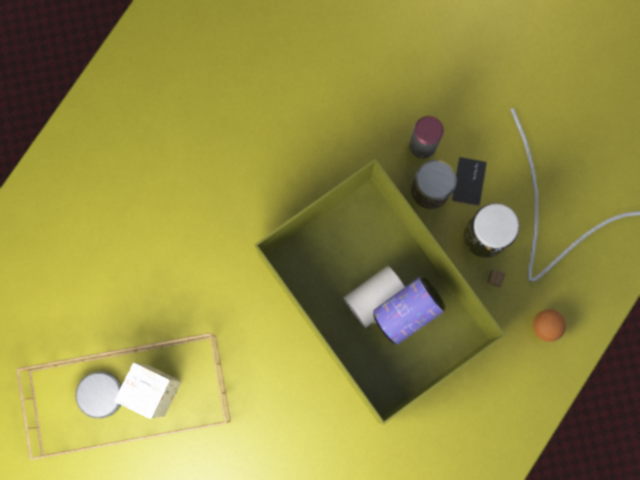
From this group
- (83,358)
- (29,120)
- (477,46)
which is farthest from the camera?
(29,120)

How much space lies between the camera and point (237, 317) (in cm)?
216.7

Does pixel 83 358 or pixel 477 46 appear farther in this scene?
pixel 477 46

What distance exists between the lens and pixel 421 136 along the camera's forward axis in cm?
207.5

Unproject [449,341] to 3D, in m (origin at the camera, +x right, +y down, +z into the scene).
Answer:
(0.240, 0.188, 2.157)

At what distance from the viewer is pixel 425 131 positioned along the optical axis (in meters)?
2.08

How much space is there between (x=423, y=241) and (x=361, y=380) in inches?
11.10

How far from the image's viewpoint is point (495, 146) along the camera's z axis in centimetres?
220.9

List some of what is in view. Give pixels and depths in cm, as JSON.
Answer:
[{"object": "can", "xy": [433, 184], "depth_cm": 208.8}]

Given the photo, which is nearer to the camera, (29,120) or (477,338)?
(477,338)

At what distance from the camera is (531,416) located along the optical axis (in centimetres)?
214.2

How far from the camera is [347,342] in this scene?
2.16m

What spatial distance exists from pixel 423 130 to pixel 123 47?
61.0 centimetres

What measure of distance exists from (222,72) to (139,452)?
0.73 meters

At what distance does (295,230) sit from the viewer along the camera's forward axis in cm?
215.6

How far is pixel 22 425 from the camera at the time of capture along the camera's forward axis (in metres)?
2.14

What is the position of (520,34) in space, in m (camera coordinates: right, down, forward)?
(0.385, -0.395, 2.238)

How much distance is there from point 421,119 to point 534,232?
31.6 centimetres
